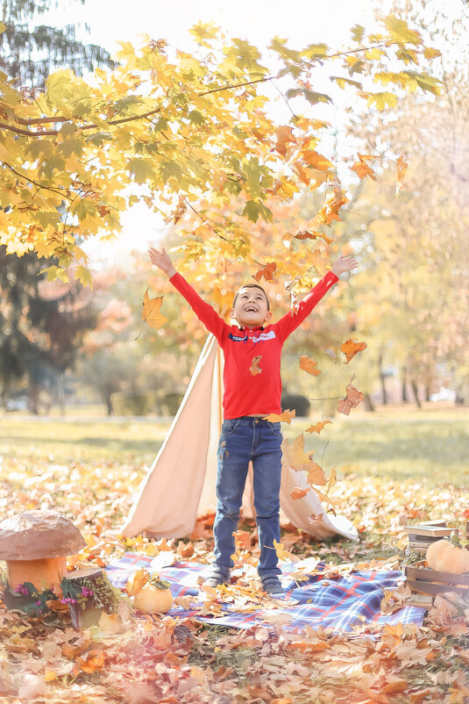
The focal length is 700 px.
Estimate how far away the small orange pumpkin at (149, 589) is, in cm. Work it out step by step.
Opposite edges: (126, 591), (170, 591)
Actual span ≈ 26.1 cm
Span in the image = 170 − 126 = 44 px
Depth = focal length × actual span ÷ span in the image = 700 × 26.1 ÷ 44 = 415.2 cm
